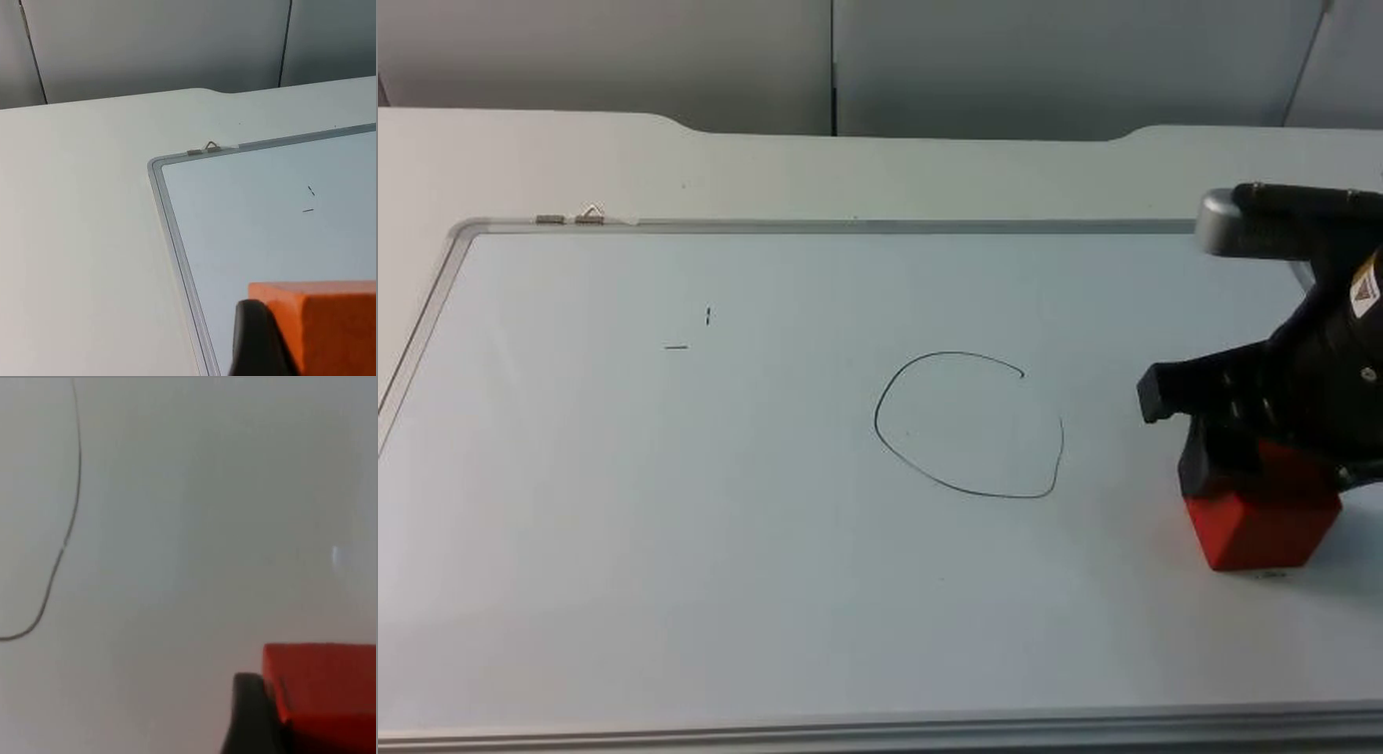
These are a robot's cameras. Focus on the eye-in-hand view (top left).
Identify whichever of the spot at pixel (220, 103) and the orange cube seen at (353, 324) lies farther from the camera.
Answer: the spot at pixel (220, 103)
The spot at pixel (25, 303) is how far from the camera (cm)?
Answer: 48.0 centimetres
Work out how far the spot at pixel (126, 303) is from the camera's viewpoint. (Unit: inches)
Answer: 18.7 inches
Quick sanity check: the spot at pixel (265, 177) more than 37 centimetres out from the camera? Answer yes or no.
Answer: yes
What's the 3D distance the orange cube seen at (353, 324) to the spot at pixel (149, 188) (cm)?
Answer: 51.3 centimetres
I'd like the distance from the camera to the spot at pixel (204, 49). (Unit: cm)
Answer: 78.9 centimetres
